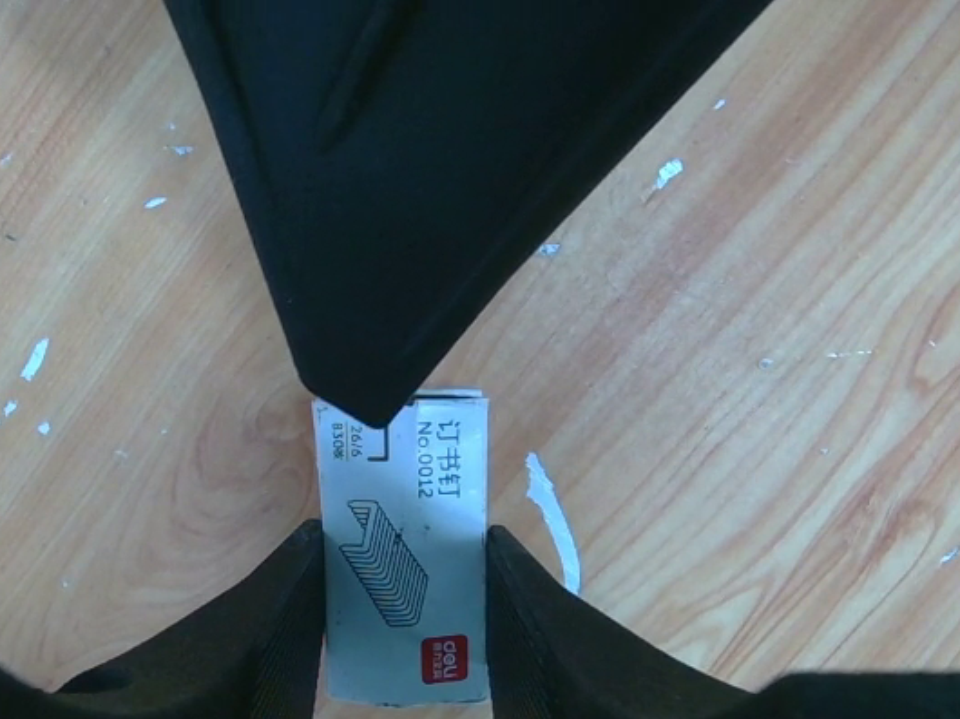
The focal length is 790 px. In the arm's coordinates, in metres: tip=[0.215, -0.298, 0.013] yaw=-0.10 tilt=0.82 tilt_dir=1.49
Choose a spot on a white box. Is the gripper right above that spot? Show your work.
White box: pixel (401, 473)
Going straight down, the gripper lands at: (403, 538)
Gap right in the picture ≈ 0.000 m
Gap up in the picture ≈ 0.014 m
Picture right, in the arm's axes = (cos(yaw), sin(yaw)) = (cos(-0.10), sin(-0.10)) = (0.995, -0.100)
Picture up, in the arm's axes = (-sin(yaw), cos(yaw)) = (0.100, 0.995)
Move = gap right · picture right + gap up · picture up = 0.000 · (0.995, -0.100) + 0.014 · (0.100, 0.995) = (0.001, 0.014) m
Target = tip + move = (0.215, -0.298) + (0.001, 0.014) = (0.216, -0.284) m
Distance to move = √(0.001² + 0.014²) = 0.014 m
Lined up (within 0.02 m)? 0.014 < 0.02, so yes
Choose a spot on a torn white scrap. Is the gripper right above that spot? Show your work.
Torn white scrap: pixel (538, 488)
Going straight down, the gripper lands at: (403, 538)
Gap right in the picture ≈ 0.026 m
Gap up in the picture ≈ 0.010 m
Picture right, in the arm's axes = (cos(yaw), sin(yaw)) = (cos(-0.10), sin(-0.10)) = (0.995, -0.100)
Picture up, in the arm's axes = (-sin(yaw), cos(yaw)) = (0.100, 0.995)
Move = gap right · picture right + gap up · picture up = 0.026 · (0.995, -0.100) + 0.010 · (0.100, 0.995) = (0.027, 0.007) m
Target = tip + move = (0.215, -0.298) + (0.027, 0.007) = (0.242, -0.291) m
Distance to move = √(0.027² + 0.007²) = 0.028 m
Lined up (within 0.02 m)? 0.028 ≥ 0.02, so no
